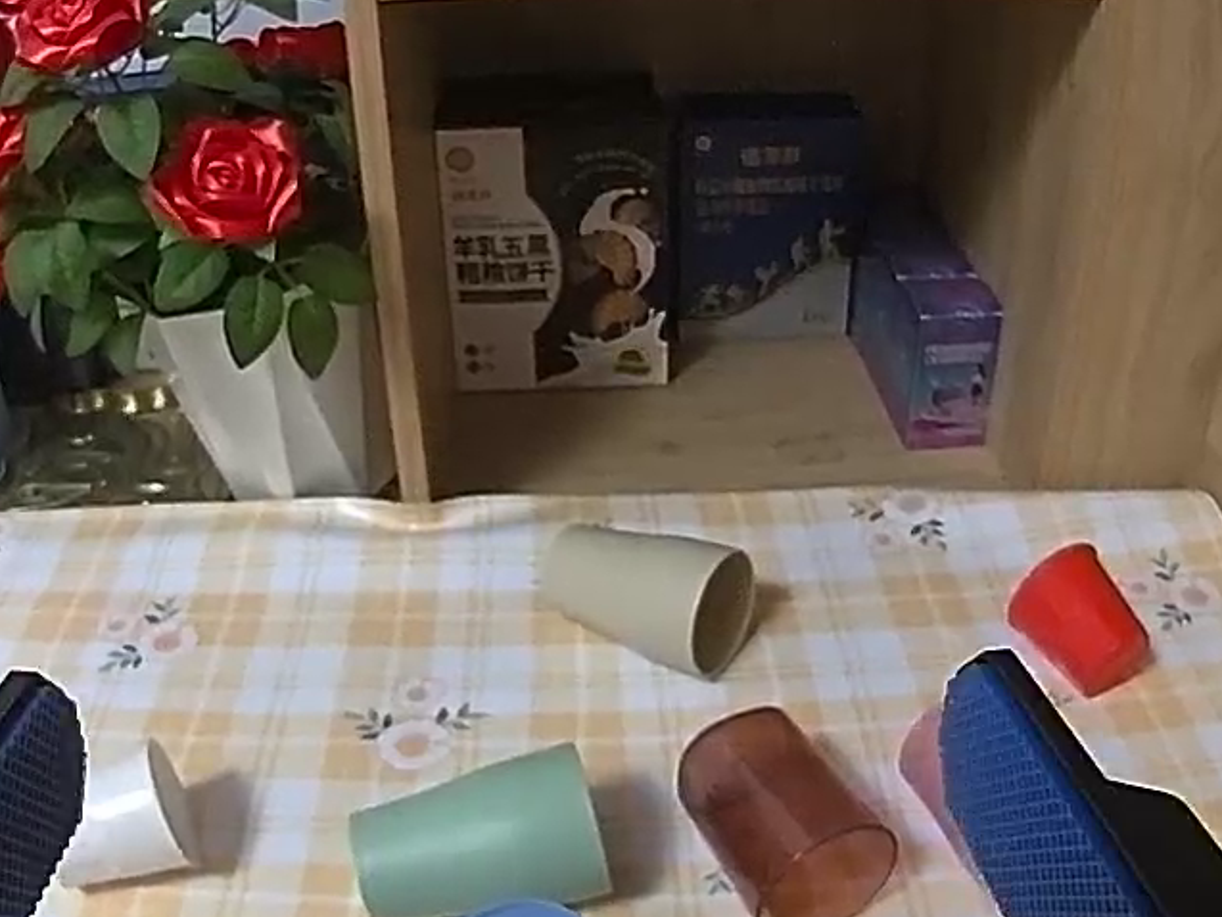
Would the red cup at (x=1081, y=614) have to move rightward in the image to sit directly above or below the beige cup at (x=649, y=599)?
no
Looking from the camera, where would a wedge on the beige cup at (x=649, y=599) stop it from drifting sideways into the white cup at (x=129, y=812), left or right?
left
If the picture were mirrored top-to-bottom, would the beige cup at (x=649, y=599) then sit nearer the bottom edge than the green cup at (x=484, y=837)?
yes
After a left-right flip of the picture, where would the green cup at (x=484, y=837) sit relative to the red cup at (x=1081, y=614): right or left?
right
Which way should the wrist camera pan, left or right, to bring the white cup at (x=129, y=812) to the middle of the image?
left
